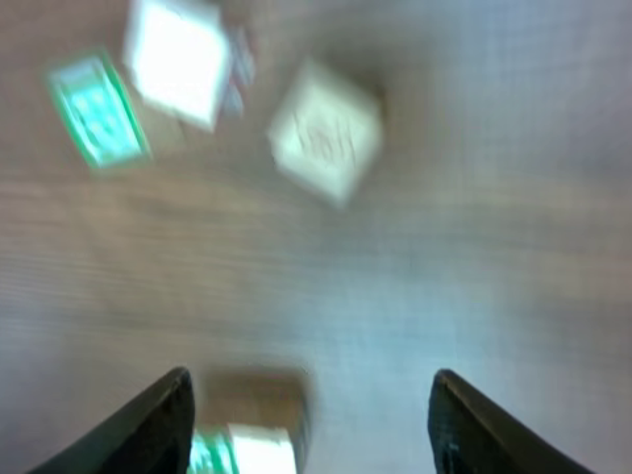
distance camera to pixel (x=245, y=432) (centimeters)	21.0
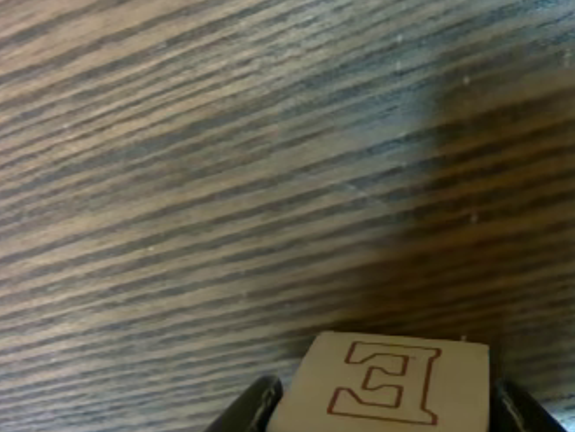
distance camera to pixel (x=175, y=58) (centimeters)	10.2
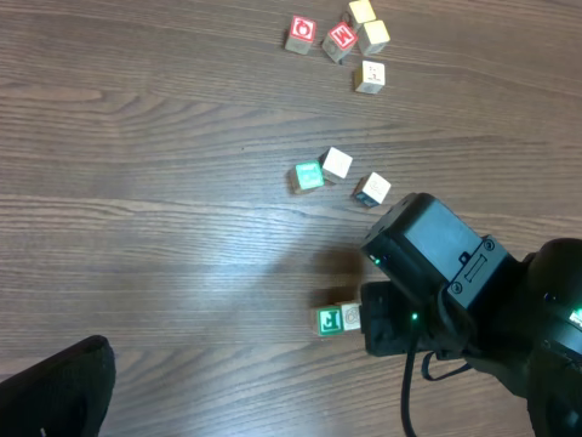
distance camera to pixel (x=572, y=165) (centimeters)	60.4
